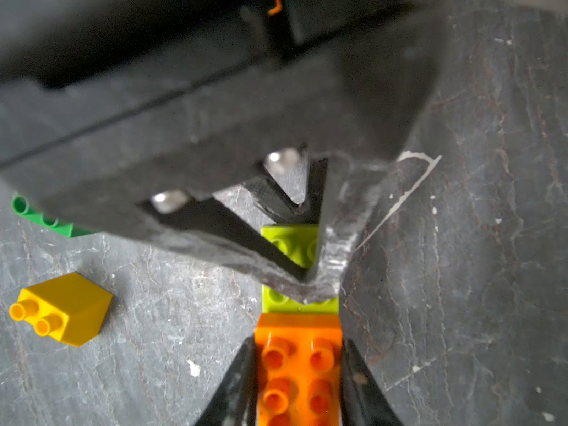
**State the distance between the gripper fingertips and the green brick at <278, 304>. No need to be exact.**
Distance is 2 centimeters.

